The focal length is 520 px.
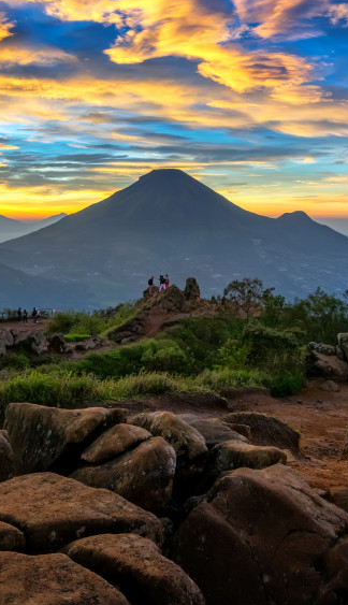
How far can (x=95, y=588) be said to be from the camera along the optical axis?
3.99 metres

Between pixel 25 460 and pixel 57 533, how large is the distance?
2523mm

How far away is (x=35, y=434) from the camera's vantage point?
7.50m

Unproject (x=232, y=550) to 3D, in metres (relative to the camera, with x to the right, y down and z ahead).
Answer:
(0.63, 2.66, 5.68)

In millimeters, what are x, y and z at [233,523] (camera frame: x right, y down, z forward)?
(674, 2504, 5997)

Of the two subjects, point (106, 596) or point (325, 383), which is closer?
point (106, 596)

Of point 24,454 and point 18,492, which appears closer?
point 18,492

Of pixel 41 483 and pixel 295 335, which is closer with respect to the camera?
pixel 41 483

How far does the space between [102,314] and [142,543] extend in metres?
39.3

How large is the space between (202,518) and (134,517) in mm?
874

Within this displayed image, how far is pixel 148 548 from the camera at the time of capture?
4.81 m

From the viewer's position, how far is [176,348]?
21.7m

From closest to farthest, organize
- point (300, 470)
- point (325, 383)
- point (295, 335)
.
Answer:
point (300, 470), point (325, 383), point (295, 335)

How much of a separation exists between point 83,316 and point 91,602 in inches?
1381

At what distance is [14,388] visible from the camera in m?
12.7

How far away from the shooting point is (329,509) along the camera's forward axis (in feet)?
21.7

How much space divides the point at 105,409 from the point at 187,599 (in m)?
3.61

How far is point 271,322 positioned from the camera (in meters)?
29.0

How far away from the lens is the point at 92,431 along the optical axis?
7282 mm

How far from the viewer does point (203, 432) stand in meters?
8.65

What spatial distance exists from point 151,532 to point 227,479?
128 cm

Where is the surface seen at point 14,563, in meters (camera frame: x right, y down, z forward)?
(-1.27, 2.08, 4.22)

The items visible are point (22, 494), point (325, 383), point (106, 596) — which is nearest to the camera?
point (106, 596)
